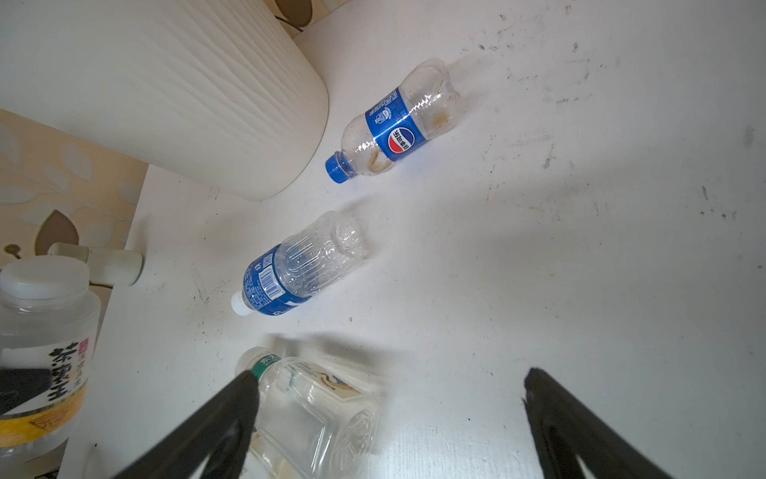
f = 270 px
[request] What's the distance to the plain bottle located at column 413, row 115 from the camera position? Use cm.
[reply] Approximately 25.1 cm.
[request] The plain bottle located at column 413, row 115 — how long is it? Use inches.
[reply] around 6.0 in
